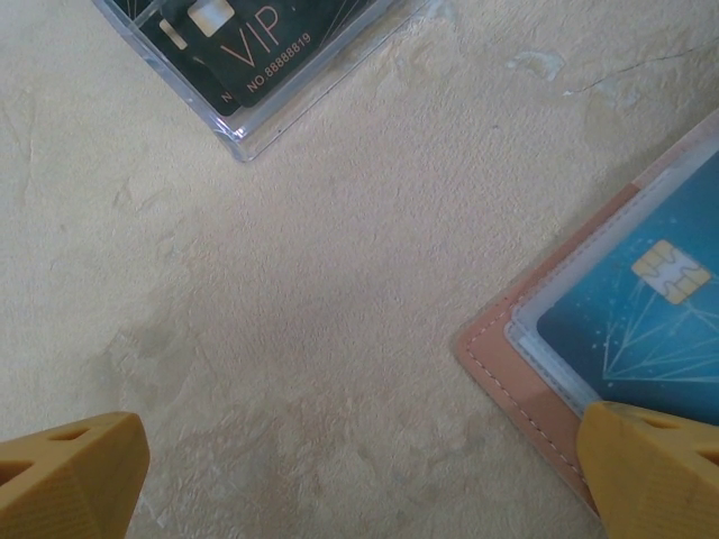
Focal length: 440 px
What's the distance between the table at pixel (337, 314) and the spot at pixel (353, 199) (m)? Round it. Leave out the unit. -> 0.03
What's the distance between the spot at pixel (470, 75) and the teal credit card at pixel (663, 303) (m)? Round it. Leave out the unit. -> 0.08
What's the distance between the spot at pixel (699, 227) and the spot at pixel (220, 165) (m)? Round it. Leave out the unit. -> 0.13
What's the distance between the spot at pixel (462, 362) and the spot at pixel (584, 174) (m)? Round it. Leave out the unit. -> 0.06
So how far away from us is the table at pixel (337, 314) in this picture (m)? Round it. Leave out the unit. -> 0.12
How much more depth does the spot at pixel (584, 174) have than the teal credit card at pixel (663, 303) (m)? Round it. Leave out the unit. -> 0.02
